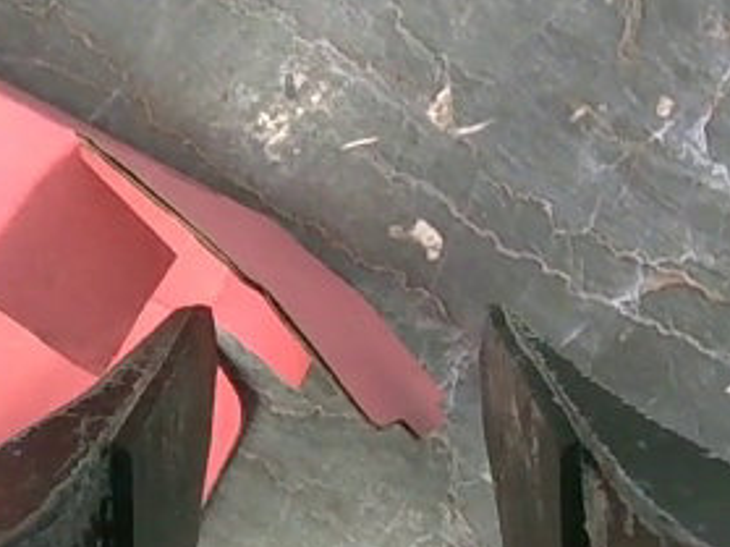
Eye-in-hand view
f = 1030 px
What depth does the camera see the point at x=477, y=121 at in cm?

19.8 centimetres

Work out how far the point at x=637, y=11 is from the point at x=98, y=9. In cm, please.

11.1 centimetres

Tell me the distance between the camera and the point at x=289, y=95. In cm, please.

20.5 centimetres

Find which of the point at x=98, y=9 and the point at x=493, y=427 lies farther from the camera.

The point at x=98, y=9

